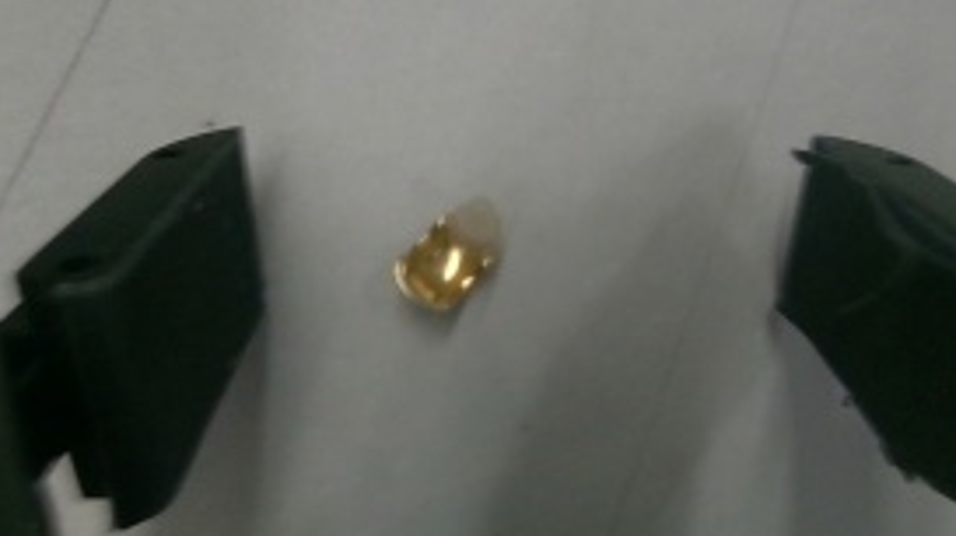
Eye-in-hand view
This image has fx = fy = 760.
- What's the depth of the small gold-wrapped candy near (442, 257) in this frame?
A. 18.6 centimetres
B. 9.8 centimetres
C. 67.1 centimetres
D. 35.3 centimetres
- B
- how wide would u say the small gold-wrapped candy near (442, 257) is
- 1.0 centimetres
